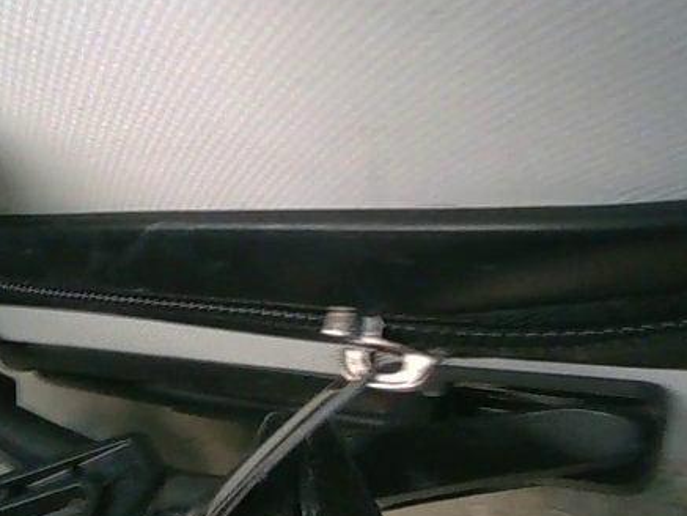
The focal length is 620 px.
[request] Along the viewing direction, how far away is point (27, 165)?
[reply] About 7.6 centimetres
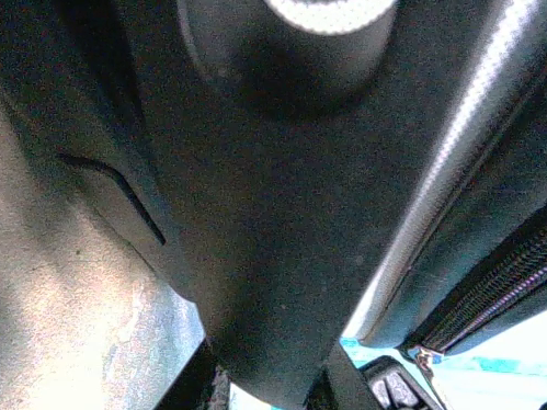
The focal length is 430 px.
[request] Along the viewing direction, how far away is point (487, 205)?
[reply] About 7.5 centimetres
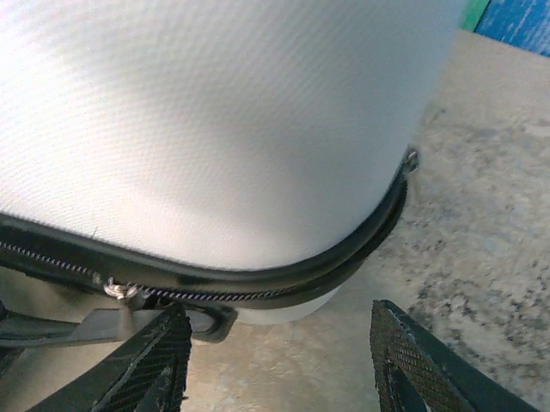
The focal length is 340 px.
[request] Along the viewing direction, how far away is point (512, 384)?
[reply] About 17.6 centimetres
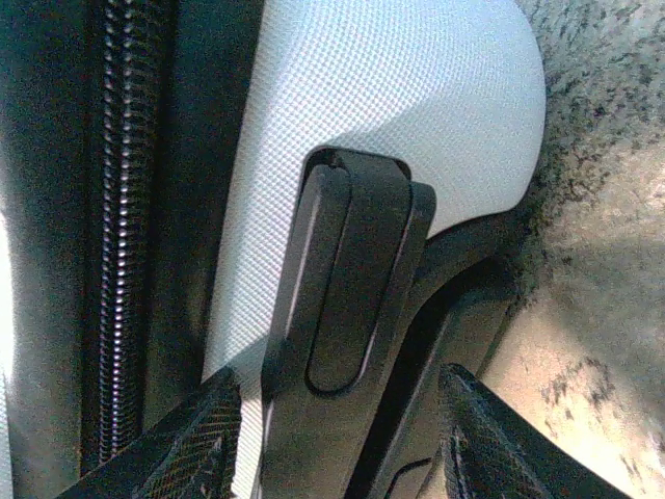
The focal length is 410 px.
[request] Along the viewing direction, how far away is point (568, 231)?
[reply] About 10.7 centimetres
